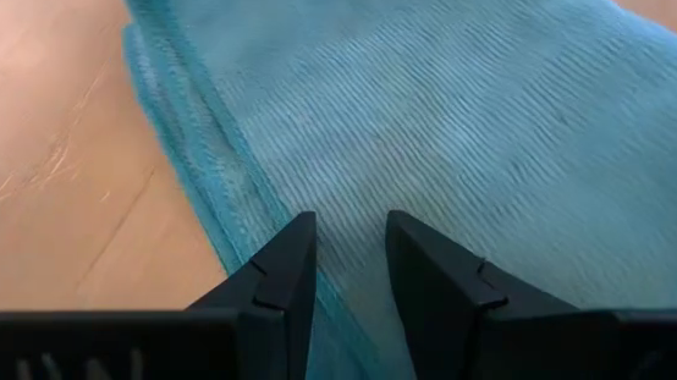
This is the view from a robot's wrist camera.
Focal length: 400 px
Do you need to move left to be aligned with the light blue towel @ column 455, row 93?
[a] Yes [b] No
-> [b] No
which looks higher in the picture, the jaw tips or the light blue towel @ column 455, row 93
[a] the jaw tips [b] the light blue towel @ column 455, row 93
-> [b] the light blue towel @ column 455, row 93
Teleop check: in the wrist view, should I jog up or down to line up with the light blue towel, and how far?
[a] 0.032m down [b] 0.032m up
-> [b] 0.032m up
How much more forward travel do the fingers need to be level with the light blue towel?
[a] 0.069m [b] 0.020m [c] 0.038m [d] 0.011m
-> [c] 0.038m
